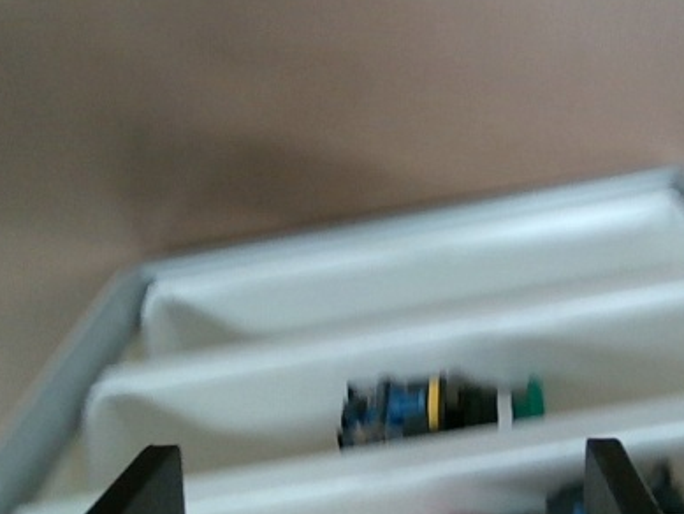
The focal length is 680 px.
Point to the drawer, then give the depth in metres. 443,296, 0.324 meters
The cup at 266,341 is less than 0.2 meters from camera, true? I'd need a view that shows the cup, and this one doesn't.
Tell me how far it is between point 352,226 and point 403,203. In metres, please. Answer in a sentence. I get 0.027 meters.
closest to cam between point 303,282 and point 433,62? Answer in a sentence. That's point 433,62.
